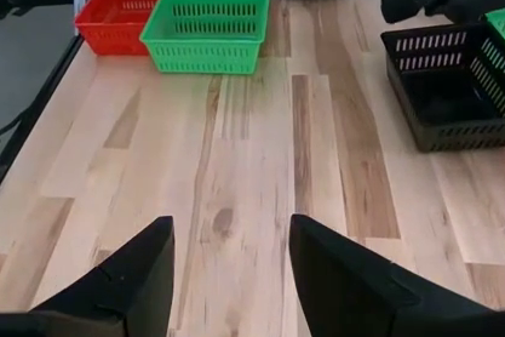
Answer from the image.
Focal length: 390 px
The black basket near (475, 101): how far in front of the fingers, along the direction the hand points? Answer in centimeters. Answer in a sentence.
The approach depth from the fingertips to the black basket near (475, 101) is about 32.4 cm.
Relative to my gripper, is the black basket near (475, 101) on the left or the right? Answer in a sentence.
Relative to the gripper, the black basket near (475, 101) is on the right.
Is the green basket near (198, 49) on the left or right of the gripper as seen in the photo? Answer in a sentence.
The side of the gripper that the green basket near (198, 49) is on is the left.
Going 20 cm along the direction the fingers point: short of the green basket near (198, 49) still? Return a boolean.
True
